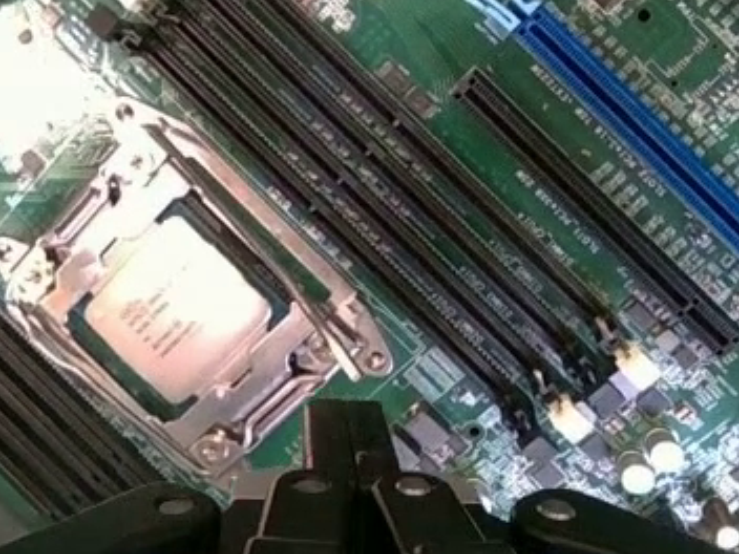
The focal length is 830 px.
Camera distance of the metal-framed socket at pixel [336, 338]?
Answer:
22.1 centimetres
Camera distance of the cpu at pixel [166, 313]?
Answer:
22.1 centimetres
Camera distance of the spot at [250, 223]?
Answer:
21.6 centimetres
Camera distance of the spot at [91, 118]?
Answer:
21.5 centimetres
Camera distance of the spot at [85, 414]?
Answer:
23.7 centimetres
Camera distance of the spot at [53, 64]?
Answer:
21.2 centimetres
